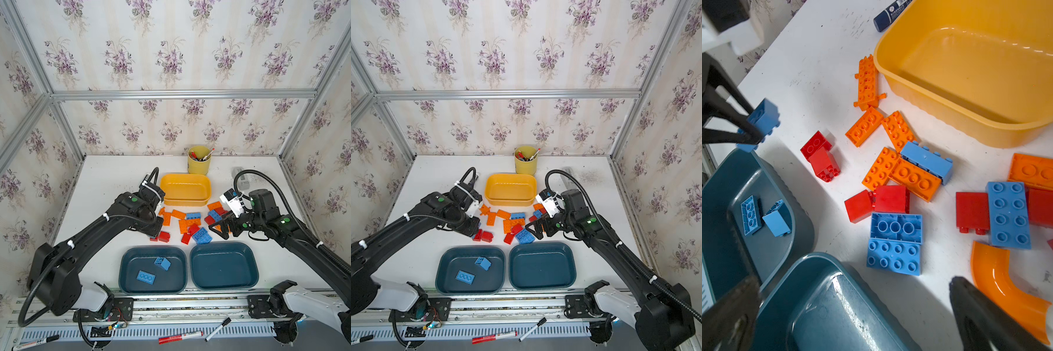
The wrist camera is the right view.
From the wrist camera view, how far is the blue brick at pixel (x=764, y=116) from the fingertips? Use a full sentence.
The gap from the gripper tips to the blue brick at pixel (x=764, y=116) is around 21.4 centimetres.
